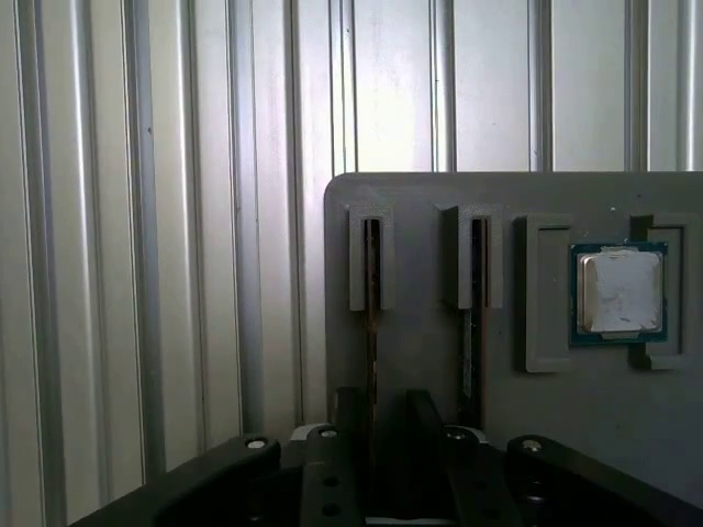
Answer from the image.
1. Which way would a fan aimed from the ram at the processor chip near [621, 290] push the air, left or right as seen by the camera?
right
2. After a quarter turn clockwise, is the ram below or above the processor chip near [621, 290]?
above
